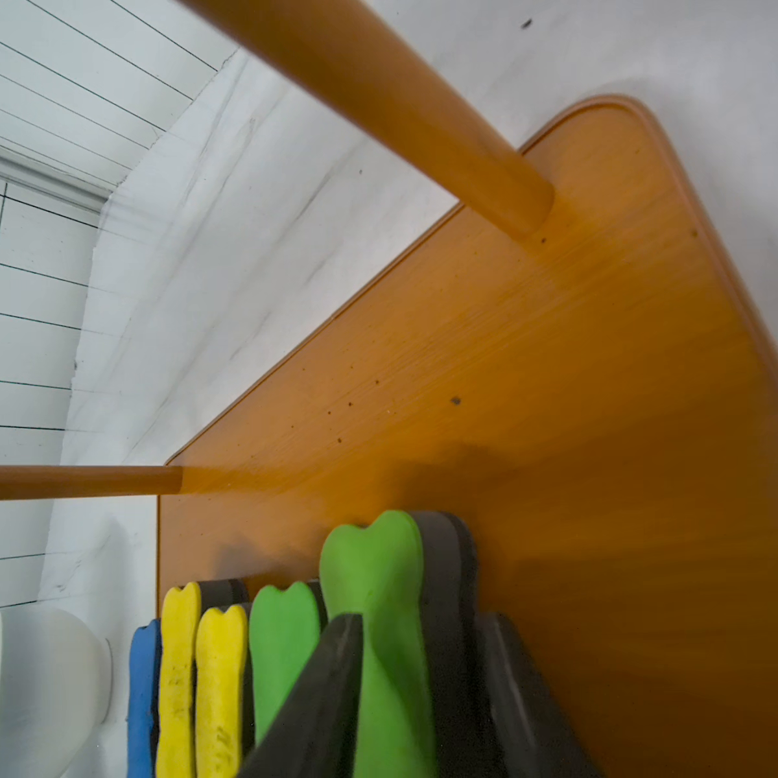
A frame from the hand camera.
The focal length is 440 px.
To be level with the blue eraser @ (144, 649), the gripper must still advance 6.3 cm.
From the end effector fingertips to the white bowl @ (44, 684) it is 32.2 cm.
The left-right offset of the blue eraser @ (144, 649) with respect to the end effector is 12.5 cm to the left.
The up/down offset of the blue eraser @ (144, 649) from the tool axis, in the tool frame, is 9.8 cm down.
